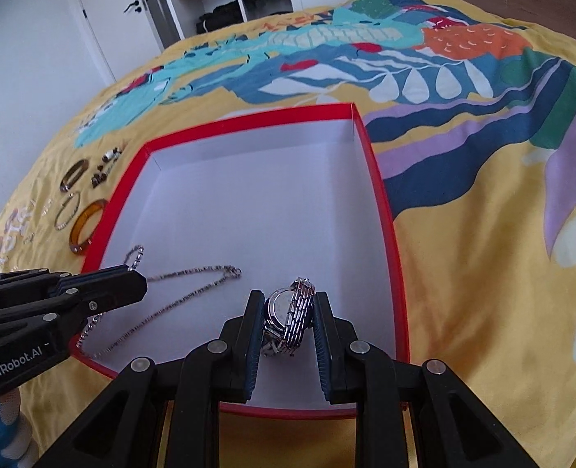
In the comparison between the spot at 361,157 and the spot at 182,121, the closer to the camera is the spot at 361,157.
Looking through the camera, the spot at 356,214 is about 0.164 meters away.
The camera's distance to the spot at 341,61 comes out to 0.301 meters.
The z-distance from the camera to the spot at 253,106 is 0.274 meters.
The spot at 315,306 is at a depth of 0.108 meters.
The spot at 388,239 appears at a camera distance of 0.121 meters.
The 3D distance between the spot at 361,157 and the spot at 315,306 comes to 0.116 meters.
